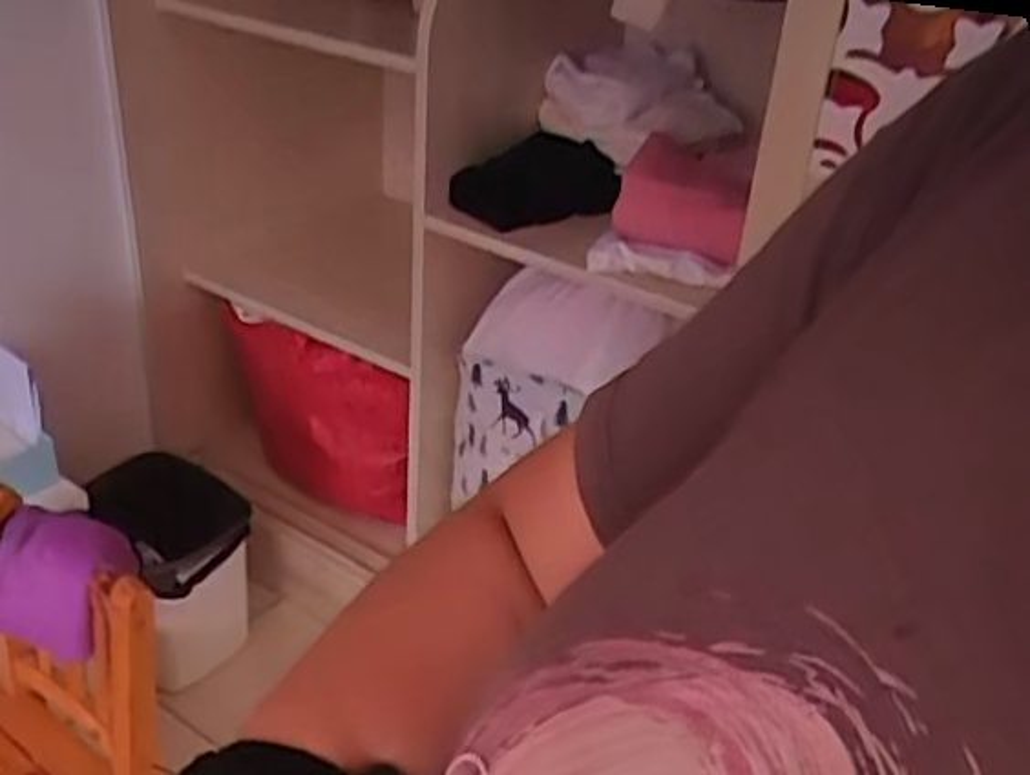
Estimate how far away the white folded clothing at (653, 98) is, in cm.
145.2
